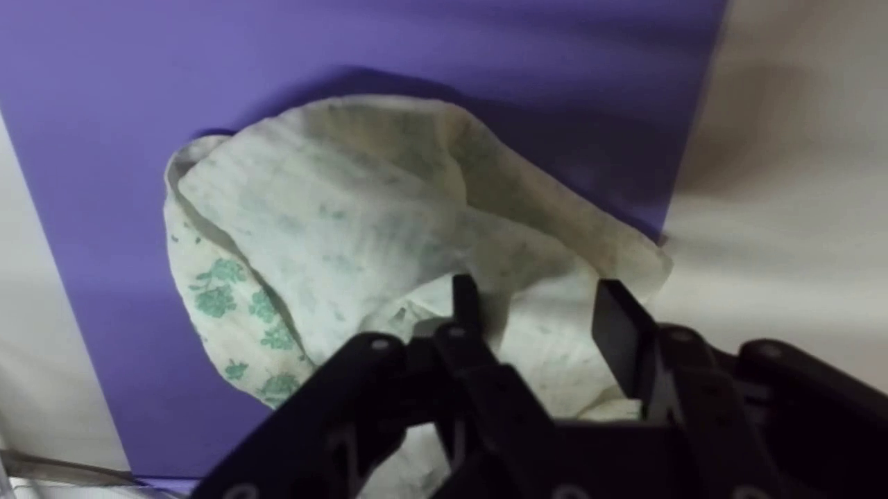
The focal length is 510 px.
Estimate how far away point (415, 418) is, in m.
0.12
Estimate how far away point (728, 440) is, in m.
0.08
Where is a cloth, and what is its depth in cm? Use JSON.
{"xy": [365, 196], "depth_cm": 16.4}
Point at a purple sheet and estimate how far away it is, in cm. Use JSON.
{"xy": [130, 75], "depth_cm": 18.4}
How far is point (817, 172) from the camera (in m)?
0.21
